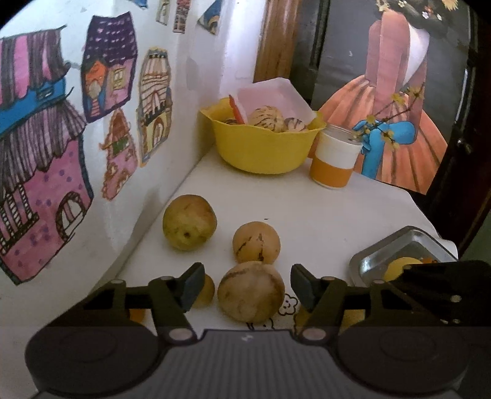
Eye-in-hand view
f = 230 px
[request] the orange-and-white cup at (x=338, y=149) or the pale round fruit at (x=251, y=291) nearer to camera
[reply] pale round fruit
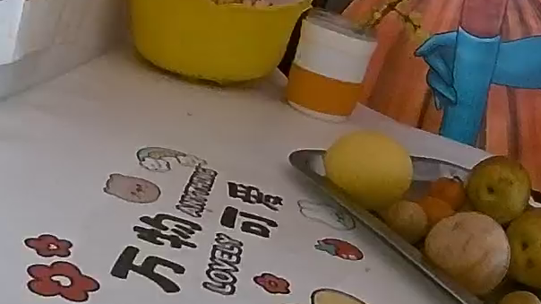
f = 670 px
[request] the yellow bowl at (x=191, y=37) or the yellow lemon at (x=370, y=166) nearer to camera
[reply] yellow lemon
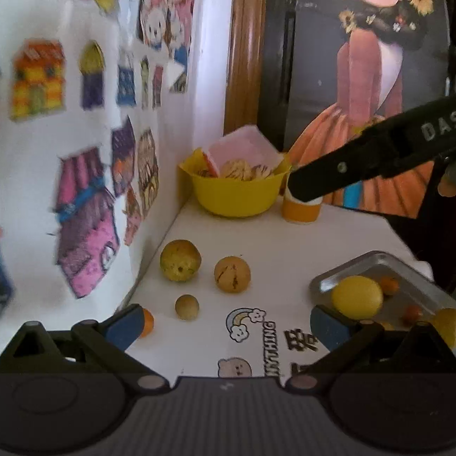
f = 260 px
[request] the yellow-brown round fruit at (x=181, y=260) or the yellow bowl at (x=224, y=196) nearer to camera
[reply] yellow-brown round fruit
